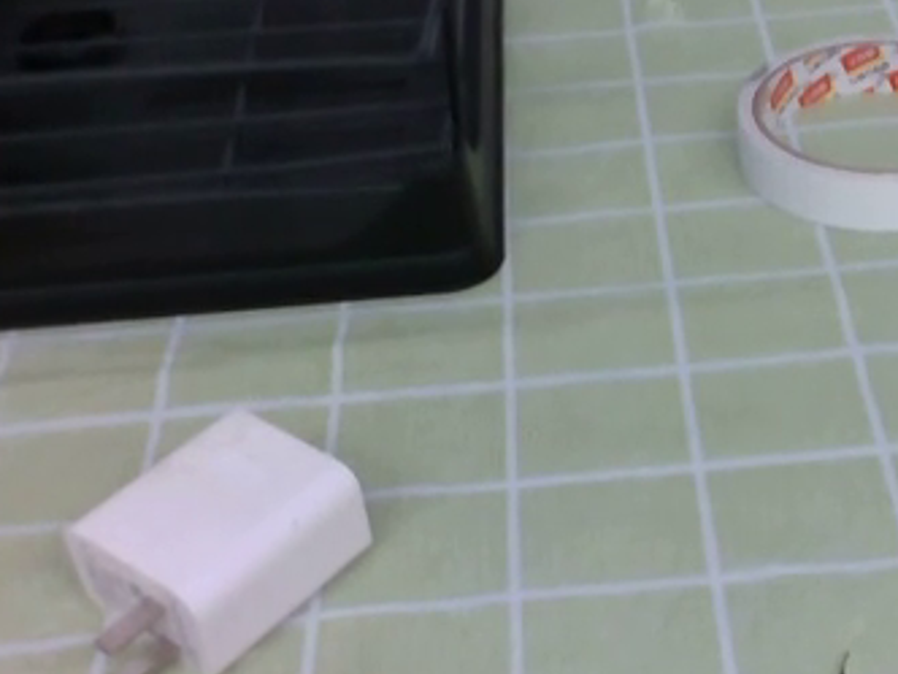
### From this photo, how wide is the charger? (Unit: centimetres) Roughly is fine. Number only.
7

### Please report the distance between the lens and the charger. (Unit: centimetres) Roughly is fine. Number only.
37

